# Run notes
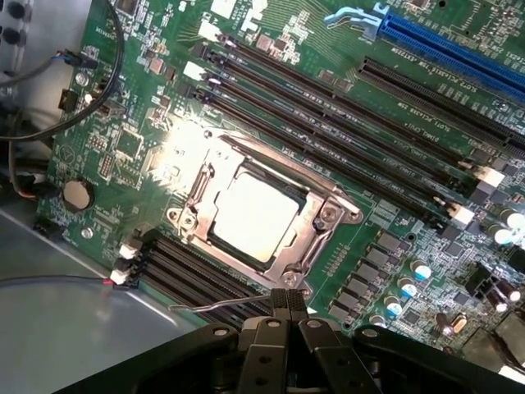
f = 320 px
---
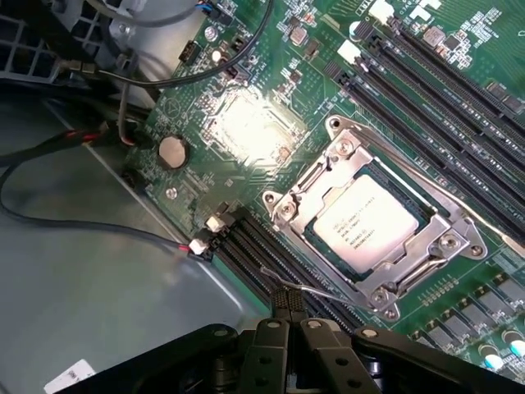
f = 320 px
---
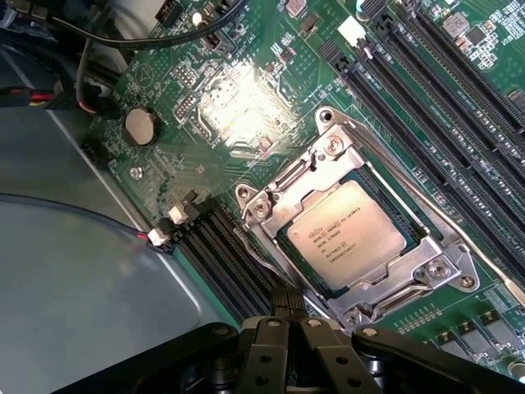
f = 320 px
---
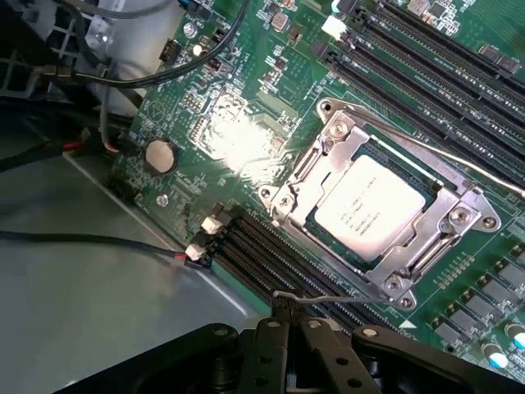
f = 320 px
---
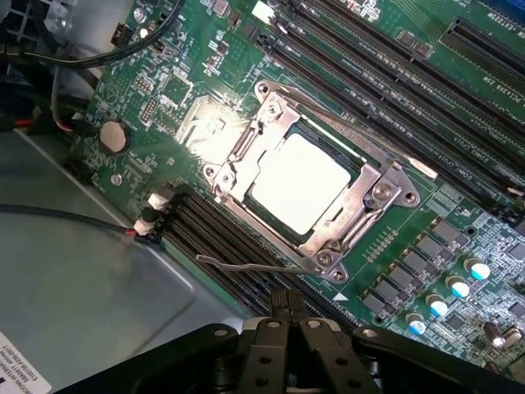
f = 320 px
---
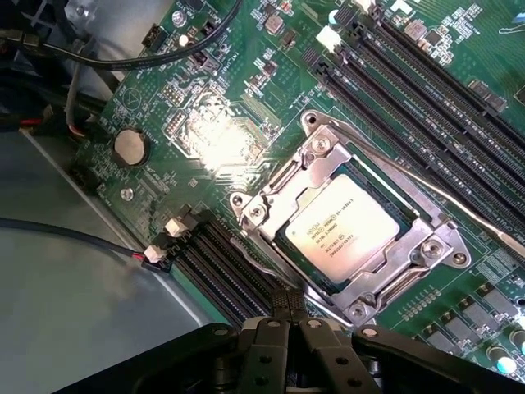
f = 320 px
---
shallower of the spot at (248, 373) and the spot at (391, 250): The spot at (248, 373).
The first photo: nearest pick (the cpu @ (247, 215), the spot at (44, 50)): The cpu @ (247, 215).
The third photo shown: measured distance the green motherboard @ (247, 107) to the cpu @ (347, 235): 7.6 centimeters.
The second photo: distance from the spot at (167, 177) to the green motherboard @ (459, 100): 16.9 centimeters.
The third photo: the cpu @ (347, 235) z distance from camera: 14.3 centimeters.
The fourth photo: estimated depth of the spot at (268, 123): 17.3 centimeters.
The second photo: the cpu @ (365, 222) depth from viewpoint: 16.5 centimeters.
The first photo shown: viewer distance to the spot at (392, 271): 17.6 centimeters.
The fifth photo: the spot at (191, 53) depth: 18.0 centimeters.
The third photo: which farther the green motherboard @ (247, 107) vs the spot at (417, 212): The green motherboard @ (247, 107).
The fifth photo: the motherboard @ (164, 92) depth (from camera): 18.9 centimeters.
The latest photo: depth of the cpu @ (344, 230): 15.0 centimeters.
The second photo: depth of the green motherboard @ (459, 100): 14.5 centimeters.
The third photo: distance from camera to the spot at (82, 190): 17.7 centimeters.
